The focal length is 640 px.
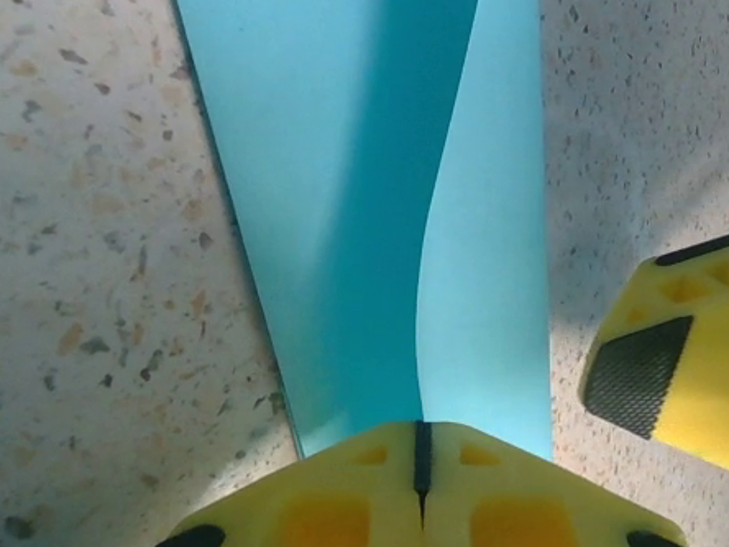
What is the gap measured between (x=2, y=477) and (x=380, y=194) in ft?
0.216

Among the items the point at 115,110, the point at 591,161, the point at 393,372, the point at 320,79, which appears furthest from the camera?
the point at 591,161

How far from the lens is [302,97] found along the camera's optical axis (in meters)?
0.096

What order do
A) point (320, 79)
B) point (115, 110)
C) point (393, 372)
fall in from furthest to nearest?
point (393, 372)
point (320, 79)
point (115, 110)

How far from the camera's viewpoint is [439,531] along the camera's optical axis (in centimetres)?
6.4

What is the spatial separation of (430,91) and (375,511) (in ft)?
0.249

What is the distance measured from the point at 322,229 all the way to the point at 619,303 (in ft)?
0.237

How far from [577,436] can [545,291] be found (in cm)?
5.6

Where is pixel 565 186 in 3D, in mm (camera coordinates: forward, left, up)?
(163, -53, 23)

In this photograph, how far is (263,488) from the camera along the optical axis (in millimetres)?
74

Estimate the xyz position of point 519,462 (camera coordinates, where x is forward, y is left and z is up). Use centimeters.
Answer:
(7.8, -1.9, -2.3)

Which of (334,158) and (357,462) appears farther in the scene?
(334,158)

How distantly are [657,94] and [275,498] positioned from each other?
188 mm

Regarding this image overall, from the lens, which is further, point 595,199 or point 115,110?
point 595,199

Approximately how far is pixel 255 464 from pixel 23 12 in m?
0.069

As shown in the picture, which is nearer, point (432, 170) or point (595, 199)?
point (432, 170)

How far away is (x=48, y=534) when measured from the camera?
0.080m

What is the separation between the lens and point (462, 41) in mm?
120

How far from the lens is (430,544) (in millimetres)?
63

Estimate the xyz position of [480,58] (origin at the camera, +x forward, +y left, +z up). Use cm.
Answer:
(12.5, -2.3, 4.4)

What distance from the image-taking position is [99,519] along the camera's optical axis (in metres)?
0.085

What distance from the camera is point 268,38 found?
0.298 ft

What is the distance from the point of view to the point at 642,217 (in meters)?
0.205
